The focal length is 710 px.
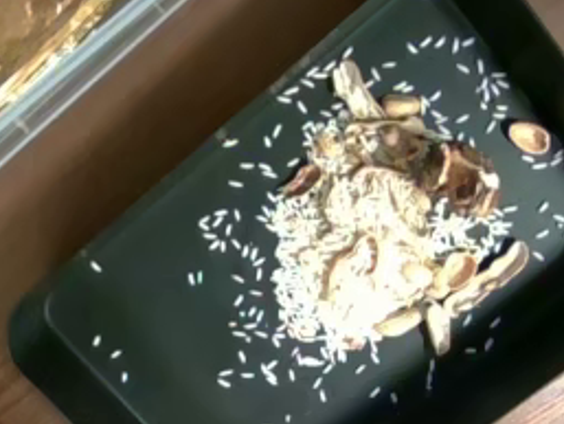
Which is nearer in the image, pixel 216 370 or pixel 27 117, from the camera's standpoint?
pixel 27 117

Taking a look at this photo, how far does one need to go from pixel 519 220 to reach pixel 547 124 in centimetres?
4.8

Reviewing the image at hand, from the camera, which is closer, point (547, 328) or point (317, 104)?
point (317, 104)

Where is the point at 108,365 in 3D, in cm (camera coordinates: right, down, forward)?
(-9.1, 8.0, 36.3)

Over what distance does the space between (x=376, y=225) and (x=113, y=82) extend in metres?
0.145

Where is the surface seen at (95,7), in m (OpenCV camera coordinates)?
(-0.081, -0.089, 0.303)

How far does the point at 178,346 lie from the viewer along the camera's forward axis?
0.364m

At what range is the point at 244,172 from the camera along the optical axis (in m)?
0.350

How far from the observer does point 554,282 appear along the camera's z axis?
37.3cm

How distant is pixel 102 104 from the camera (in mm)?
341

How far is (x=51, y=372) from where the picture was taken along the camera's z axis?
34.8 cm

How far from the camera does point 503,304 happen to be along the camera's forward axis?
0.373 metres

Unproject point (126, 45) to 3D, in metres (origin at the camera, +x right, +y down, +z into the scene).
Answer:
(-0.075, -0.079, 0.335)

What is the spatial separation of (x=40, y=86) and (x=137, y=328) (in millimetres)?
132

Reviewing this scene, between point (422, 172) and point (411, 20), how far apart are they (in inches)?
2.78

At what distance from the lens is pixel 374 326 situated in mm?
369

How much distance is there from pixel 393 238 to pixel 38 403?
204mm

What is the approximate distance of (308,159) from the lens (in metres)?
0.350

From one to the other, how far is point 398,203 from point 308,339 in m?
0.083

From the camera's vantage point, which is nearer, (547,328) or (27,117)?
(27,117)

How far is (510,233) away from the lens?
36.5 centimetres
